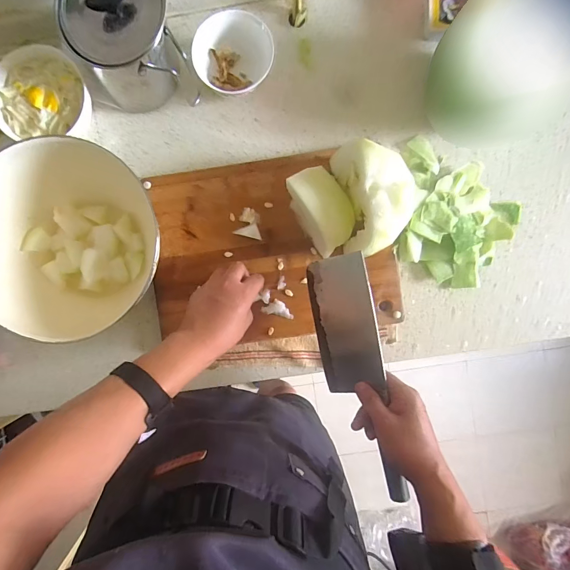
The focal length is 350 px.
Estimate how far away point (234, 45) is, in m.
0.483
